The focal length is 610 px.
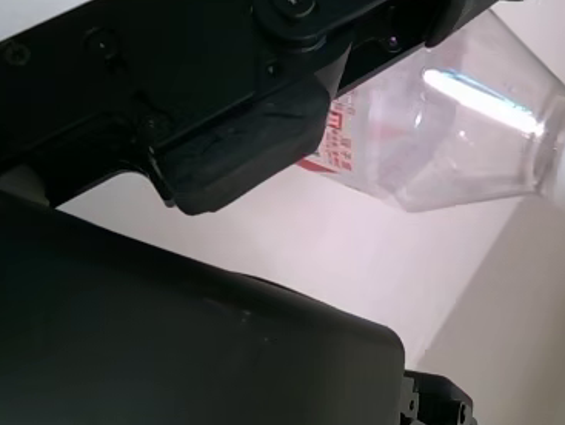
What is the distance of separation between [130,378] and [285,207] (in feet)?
0.931

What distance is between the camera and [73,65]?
0.076m

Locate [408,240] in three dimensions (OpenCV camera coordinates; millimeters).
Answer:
(112, 25, 528)

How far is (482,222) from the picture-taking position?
716 millimetres

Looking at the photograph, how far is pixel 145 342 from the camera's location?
0.212 ft

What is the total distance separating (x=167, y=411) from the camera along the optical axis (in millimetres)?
66

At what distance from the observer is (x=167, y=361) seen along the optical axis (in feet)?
0.217

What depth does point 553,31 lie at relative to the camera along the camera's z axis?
2.053ft

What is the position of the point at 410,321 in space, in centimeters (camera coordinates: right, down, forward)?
(13.1, 11.1, 61.6)

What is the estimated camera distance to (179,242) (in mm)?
281

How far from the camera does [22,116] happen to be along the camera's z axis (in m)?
0.074

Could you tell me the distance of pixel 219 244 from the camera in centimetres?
30.6

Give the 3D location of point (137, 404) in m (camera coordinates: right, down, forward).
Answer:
(-0.014, 0.019, 0.064)
